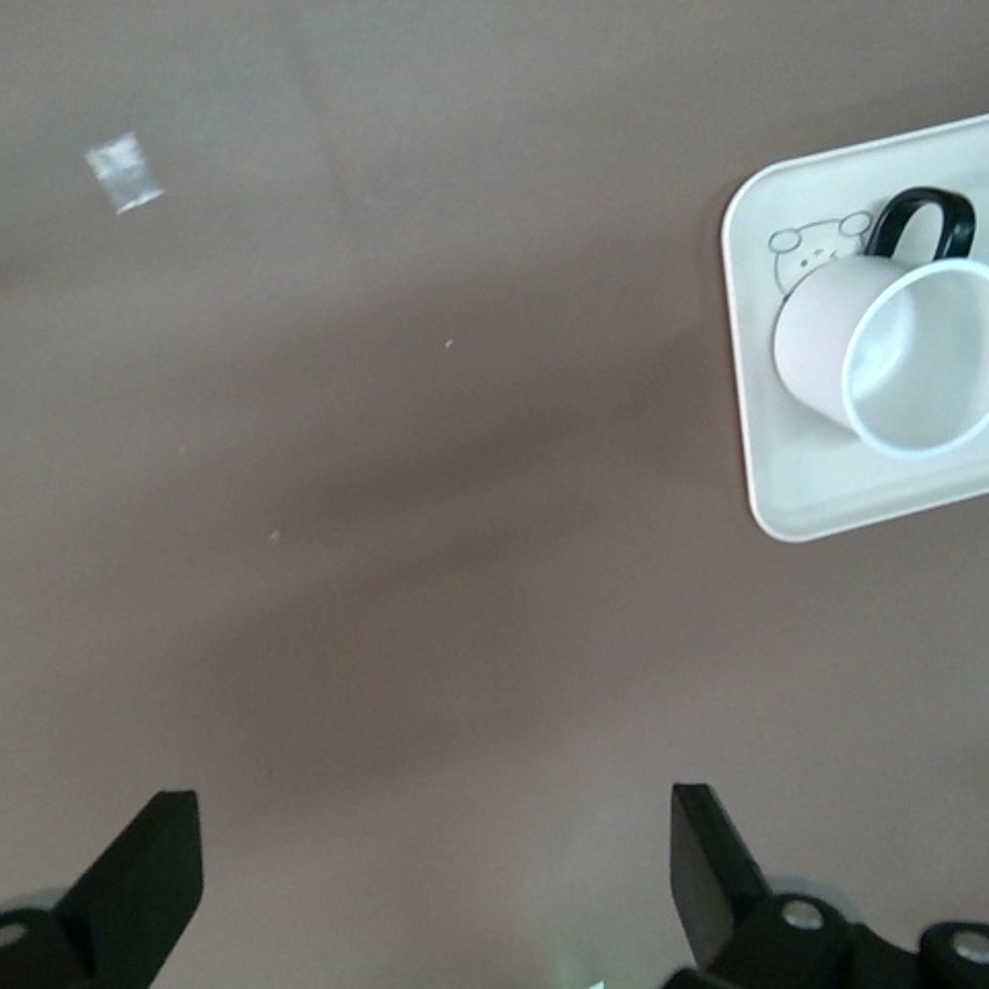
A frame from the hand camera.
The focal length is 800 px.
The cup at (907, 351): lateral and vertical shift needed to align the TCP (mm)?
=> 252 millimetres to the right / 124 millimetres up
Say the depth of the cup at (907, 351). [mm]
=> 461 millimetres
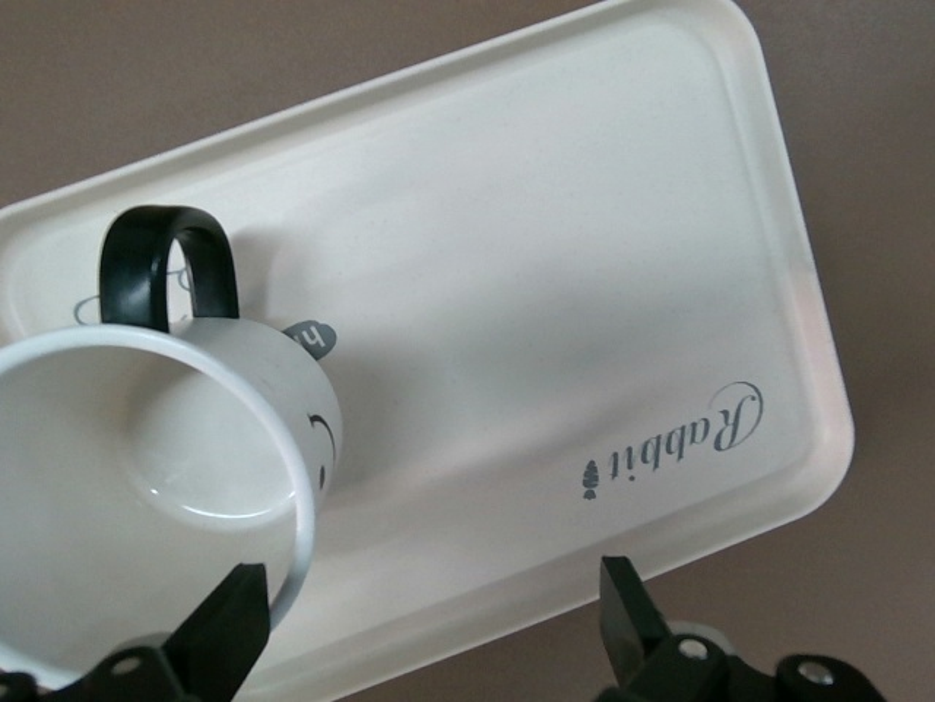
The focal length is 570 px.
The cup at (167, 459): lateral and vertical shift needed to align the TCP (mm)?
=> 109 millimetres to the left / 17 millimetres up
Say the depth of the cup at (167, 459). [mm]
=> 220 millimetres
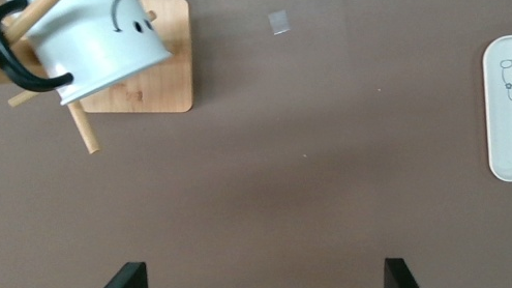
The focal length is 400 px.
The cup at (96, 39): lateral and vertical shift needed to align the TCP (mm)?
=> 130 millimetres to the left / 106 millimetres up
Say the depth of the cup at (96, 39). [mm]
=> 282 millimetres
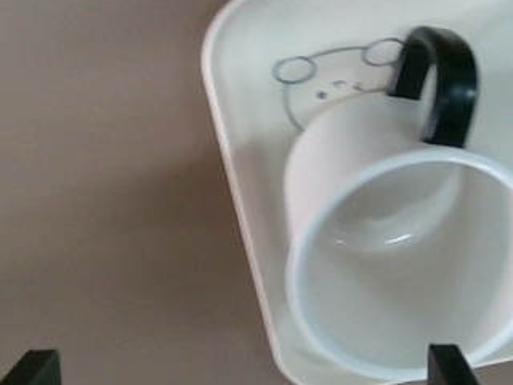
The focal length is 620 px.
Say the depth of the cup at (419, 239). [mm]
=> 312 millimetres
